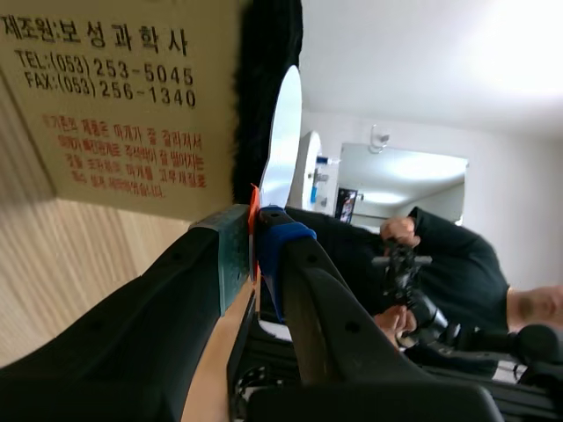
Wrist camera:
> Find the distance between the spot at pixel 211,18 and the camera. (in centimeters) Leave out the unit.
10.8
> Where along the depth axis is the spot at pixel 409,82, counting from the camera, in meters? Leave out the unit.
1.912
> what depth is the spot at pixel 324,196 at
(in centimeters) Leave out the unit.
248.8
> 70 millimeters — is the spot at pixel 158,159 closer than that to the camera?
No.
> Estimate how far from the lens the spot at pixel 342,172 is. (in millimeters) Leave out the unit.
2636
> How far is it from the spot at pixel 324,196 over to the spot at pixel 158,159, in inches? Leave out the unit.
93.1
